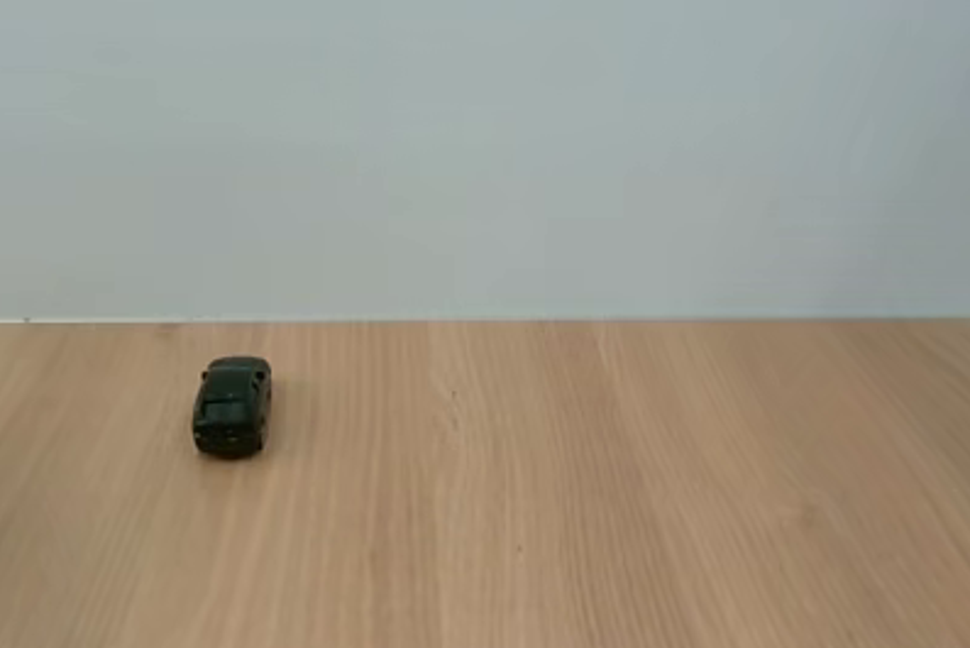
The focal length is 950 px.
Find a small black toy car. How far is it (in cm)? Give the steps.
Position in the image: (235, 382)
Edge pixels: (195, 401), (268, 411)
Size in the image = √((268 − 195)² + (411 − 401)²) = 74 px
Actual size ≈ 3.0 cm
Distance from the camera = focal length × actual size / size in the image = 950 × 3.0 / 74 = 38.5 cm
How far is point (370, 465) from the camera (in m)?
0.38
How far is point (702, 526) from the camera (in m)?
0.36
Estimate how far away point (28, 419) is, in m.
0.40
